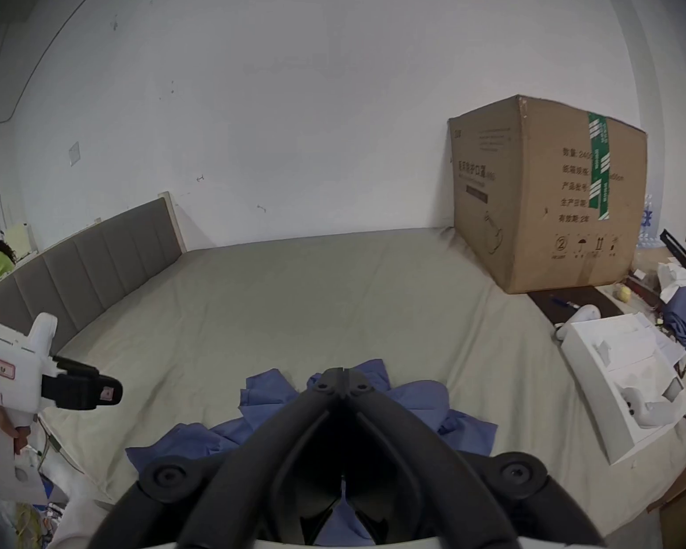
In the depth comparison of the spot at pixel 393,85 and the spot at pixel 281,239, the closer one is the spot at pixel 393,85.
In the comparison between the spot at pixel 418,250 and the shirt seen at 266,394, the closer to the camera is the shirt seen at 266,394.
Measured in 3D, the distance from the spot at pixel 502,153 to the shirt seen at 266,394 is 0.748 m.
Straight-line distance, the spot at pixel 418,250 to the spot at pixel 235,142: 0.989 m.
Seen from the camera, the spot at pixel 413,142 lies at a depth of 0.972 m.
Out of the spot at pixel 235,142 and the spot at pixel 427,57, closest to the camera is the spot at pixel 427,57.
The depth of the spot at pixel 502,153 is 0.512 m.
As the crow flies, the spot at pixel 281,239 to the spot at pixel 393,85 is 0.892 m.
